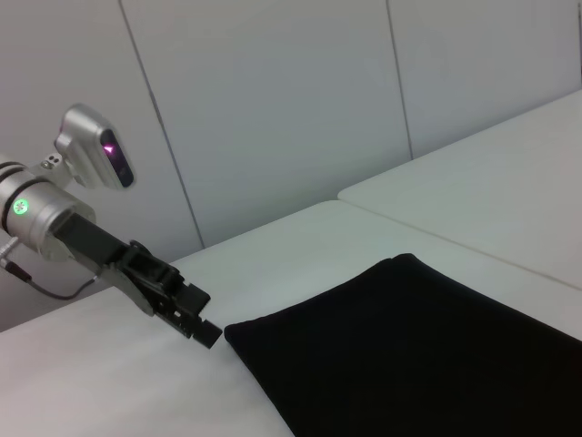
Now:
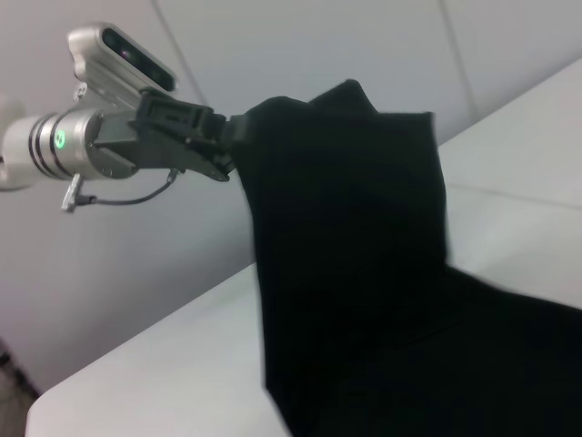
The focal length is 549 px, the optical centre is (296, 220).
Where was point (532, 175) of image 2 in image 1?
[454, 217]
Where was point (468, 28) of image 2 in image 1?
[421, 69]
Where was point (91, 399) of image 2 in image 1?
out of view
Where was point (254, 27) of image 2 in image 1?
[216, 28]
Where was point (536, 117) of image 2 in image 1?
[468, 164]
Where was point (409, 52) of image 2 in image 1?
[363, 81]
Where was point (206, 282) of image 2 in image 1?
hidden
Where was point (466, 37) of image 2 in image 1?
[418, 77]
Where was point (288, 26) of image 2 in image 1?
[251, 34]
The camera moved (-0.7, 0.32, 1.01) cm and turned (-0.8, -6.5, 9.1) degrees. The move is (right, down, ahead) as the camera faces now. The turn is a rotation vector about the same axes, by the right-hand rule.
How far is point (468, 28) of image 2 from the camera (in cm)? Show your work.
In image 1: (421, 69)
Lens distortion: small
Corrected for the turn = (421, 69) rotated by (0.8, 6.5, -9.1) degrees = (462, 32)
Shift in x = 462 - 468 = -6 px, too small to triangulate
Estimated depth ≈ 88.5 cm
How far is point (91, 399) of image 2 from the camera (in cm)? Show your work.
In image 1: out of view, so can't triangulate
Estimated depth ≈ 64.4 cm
